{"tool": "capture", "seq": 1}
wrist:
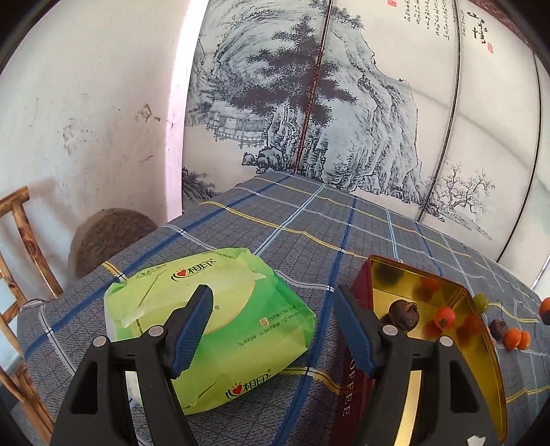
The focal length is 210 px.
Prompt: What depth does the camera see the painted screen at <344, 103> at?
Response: 56.1 cm

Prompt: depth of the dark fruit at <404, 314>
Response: 18.3 cm

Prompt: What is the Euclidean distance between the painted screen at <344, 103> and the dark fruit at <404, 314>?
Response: 63.6 cm

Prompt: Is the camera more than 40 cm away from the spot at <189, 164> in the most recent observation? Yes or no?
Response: yes

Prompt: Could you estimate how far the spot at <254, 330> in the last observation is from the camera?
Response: 11.9 cm

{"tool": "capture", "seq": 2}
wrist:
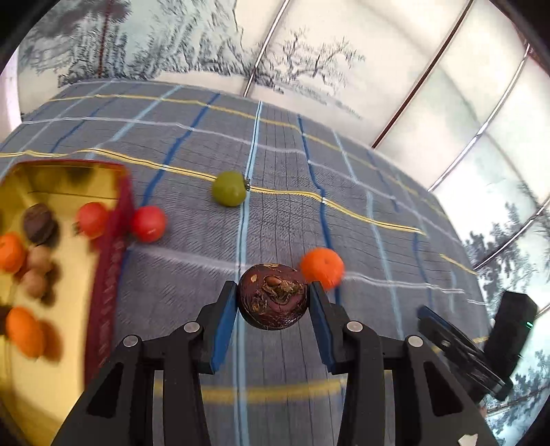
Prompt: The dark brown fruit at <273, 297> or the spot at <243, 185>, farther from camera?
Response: the spot at <243, 185>

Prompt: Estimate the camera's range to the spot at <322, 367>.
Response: 15.3 cm

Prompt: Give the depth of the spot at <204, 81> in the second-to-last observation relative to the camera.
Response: 63.0 cm

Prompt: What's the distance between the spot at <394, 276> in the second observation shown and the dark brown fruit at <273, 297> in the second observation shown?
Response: 23.9 cm

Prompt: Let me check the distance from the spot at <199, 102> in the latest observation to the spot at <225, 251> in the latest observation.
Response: 34.5 cm

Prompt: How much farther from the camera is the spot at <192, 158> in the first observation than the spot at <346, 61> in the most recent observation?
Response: 36.0 cm

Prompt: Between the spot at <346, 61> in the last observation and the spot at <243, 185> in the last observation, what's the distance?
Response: 57.8 cm

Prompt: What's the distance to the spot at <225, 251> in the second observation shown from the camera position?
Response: 19.0 cm

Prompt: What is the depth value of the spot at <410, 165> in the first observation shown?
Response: 58.8 cm

